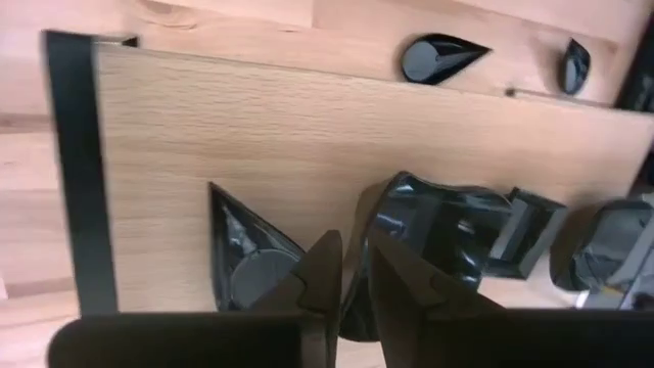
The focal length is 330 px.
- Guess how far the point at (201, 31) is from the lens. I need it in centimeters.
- 25 cm
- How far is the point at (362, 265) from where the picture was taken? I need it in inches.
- 6 in
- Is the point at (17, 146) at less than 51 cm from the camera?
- yes
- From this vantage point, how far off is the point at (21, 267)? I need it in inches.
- 10 in
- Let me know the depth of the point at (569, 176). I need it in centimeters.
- 25 cm
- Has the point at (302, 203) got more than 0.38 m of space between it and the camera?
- no
